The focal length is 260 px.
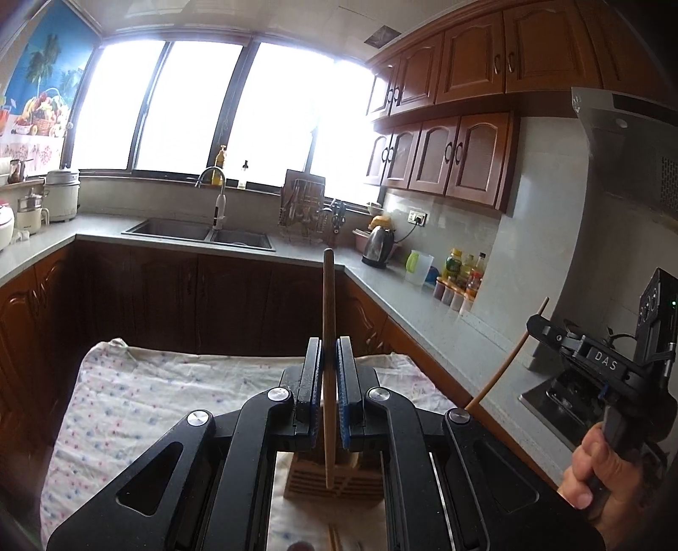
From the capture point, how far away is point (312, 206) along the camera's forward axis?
1.550m

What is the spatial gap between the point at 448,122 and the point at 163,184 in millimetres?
1689

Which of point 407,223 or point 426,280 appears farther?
point 407,223

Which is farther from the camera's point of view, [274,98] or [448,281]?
[274,98]

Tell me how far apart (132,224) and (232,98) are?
1100 mm

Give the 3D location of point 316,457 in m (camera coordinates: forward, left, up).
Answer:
(0.247, 0.011, -0.203)

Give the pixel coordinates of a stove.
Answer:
(551, 403)

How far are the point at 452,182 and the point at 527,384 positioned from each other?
0.863 metres

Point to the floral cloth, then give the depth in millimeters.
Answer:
(140,403), 331 millimeters

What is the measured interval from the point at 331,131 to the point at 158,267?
152.7cm

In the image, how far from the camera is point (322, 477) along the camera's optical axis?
9.55 inches

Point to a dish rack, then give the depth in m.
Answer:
(305, 212), 1.548 m

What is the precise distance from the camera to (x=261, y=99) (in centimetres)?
152.5

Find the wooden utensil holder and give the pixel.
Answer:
(331, 481)

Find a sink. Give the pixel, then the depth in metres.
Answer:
(199, 231), 1.400 metres

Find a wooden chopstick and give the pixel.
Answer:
[327,314]

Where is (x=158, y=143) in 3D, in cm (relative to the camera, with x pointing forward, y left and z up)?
(140.2, 119.8, 96.6)

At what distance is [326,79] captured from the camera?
1595 mm

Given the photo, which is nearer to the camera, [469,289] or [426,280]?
[469,289]

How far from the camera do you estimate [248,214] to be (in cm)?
159.0

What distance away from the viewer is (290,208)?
150.9 centimetres

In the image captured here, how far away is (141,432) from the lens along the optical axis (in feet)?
0.917

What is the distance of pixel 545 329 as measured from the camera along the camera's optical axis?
0.163 m
